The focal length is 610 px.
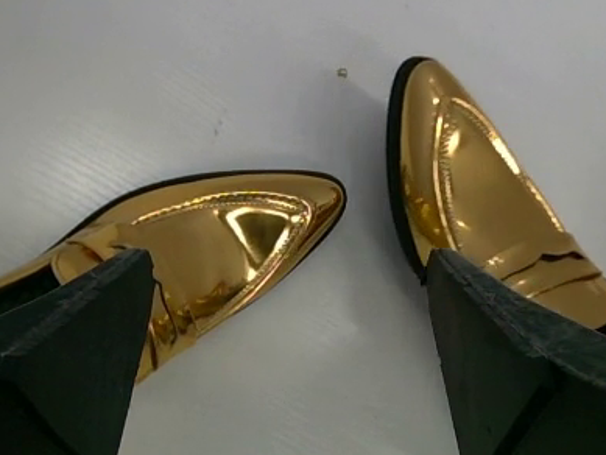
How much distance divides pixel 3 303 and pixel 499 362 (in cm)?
27.0

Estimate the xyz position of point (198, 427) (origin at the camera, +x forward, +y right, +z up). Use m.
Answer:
(0.391, -0.066, -0.126)

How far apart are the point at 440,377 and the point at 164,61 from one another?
0.953ft

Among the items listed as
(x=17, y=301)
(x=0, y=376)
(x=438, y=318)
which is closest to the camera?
(x=0, y=376)

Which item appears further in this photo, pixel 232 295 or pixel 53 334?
pixel 232 295

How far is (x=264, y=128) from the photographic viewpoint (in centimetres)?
41.9

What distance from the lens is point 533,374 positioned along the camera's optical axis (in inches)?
3.21

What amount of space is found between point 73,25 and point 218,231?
17.1 cm

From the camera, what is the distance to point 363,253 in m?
0.429

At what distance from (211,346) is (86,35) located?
0.720 ft

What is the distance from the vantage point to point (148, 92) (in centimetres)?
40.2

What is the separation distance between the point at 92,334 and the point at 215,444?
0.304 meters

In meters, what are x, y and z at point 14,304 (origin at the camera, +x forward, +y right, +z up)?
(0.301, -0.141, -0.037)

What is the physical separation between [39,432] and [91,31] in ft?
1.172

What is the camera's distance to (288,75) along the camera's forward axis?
427 mm

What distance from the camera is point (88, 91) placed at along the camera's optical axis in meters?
0.392

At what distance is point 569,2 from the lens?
495mm

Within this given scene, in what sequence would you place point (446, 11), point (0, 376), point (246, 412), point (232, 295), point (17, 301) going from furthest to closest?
1. point (446, 11)
2. point (246, 412)
3. point (232, 295)
4. point (17, 301)
5. point (0, 376)

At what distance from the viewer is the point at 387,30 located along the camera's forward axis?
0.450 metres

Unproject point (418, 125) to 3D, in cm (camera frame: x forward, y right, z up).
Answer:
(34.6, 6.6, 5.9)

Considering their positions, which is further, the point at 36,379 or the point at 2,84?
the point at 2,84

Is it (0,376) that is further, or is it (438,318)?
(438,318)

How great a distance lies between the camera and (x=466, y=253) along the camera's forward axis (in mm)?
340
